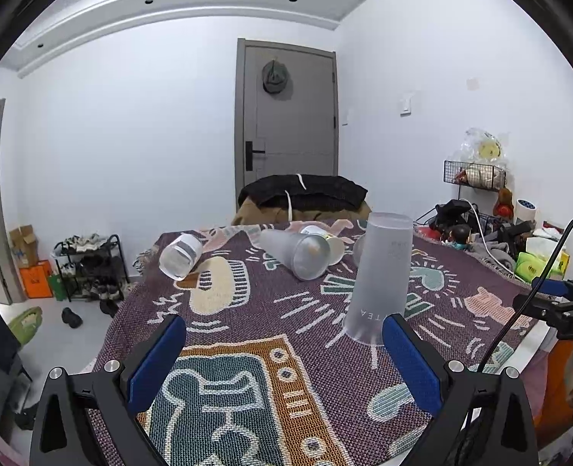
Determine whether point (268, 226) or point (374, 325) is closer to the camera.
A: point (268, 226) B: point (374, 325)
B

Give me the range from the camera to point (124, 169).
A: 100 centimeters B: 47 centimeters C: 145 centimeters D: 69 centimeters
C

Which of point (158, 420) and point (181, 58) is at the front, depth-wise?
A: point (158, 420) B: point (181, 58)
A

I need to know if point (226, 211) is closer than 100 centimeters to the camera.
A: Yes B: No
B

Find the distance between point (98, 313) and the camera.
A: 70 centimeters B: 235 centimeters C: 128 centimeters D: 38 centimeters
C

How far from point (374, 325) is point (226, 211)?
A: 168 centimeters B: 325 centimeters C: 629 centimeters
A

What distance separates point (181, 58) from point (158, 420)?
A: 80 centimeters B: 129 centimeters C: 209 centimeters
C

